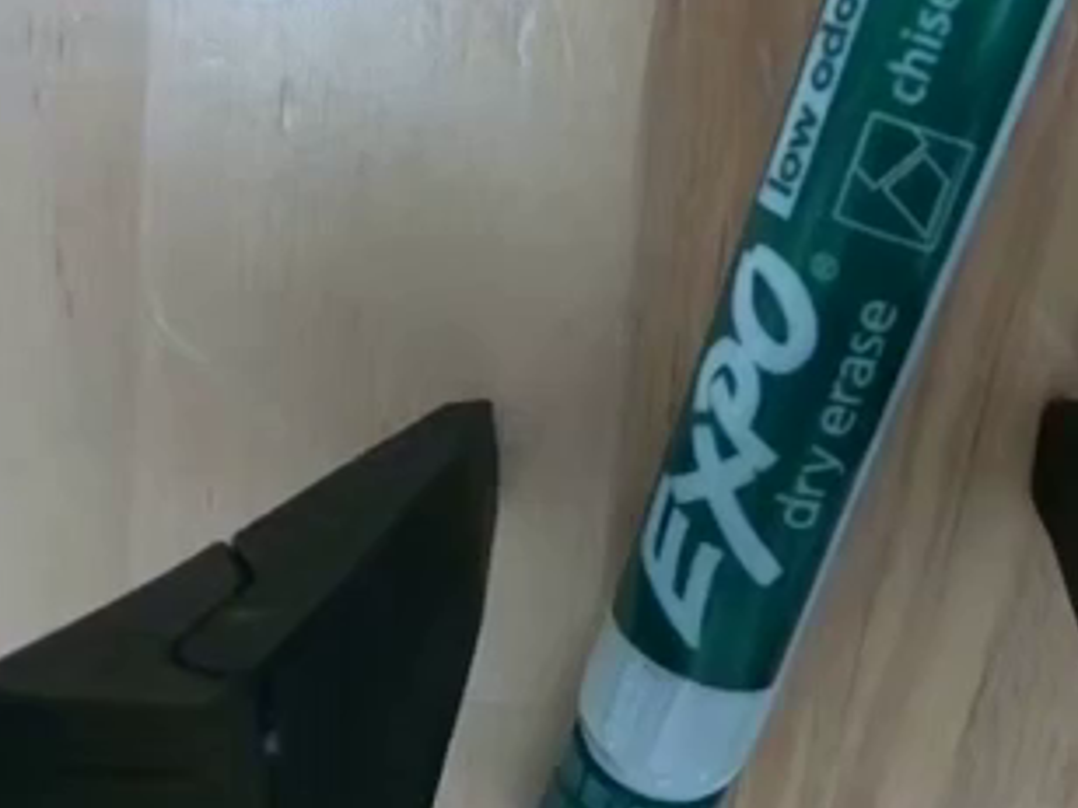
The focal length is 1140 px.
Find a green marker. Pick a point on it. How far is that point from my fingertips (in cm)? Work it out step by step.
Where the fingertips would meet: at (784, 457), depth ≈ 11.0 cm
Green marker: at (848, 250), depth ≈ 8.4 cm
Ahead = object depth - fingertip depth = 8.4 - 11.0 = -2.6 cm
Right of the fingertips ≈ 0.2 cm
Down from the fingertips ≈ -2.0 cm
Straight-line distance = √(ahead² + right² + down²) = √((-2.6)² + 0.2² + (-2.0)²) = 3.3 cm
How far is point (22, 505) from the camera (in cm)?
10.8
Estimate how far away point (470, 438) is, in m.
0.096
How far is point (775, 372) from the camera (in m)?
0.087
